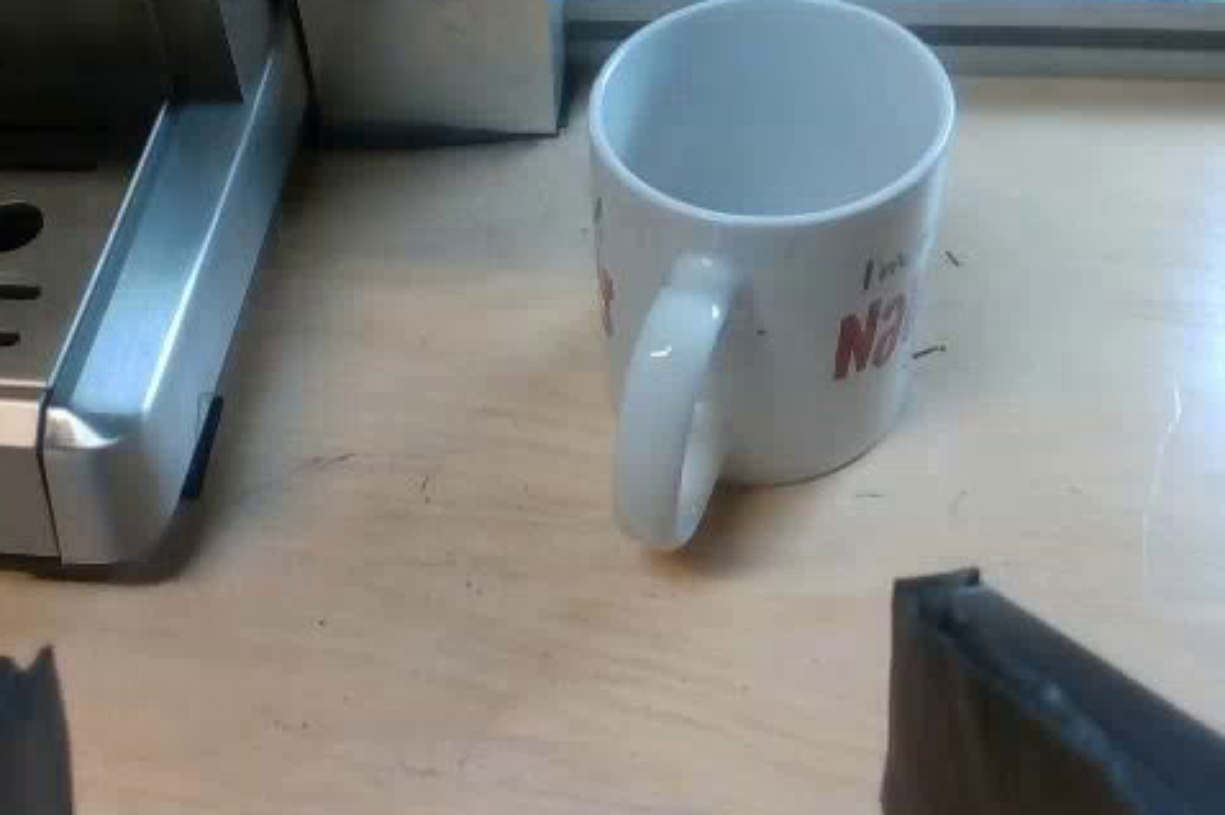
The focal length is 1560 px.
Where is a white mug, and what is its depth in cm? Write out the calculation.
Pixel: (770, 237)
Edge pixels: (602, 276), (924, 262)
Span in the image = sqrt((924 - 602)^2 + (276 - 262)^2) = 322 px
True span: about 7.4 cm
Distance = focal length * true span / span in the image = 1560 * 7.4 / 322 = 35.9 cm
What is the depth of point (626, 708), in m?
0.368
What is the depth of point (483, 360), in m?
0.444
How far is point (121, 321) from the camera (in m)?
0.394
